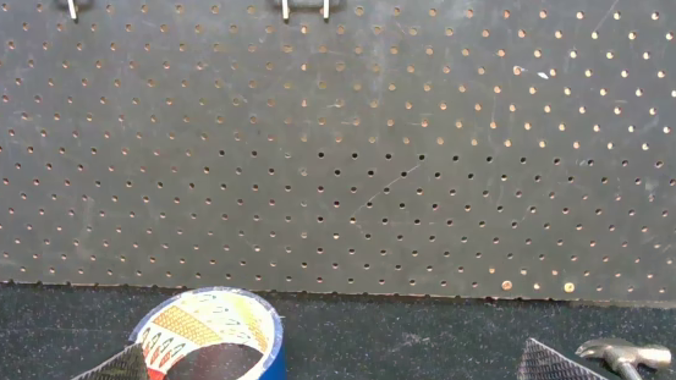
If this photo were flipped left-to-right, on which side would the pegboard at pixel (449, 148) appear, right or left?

left

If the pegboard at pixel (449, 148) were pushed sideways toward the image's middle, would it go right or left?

left

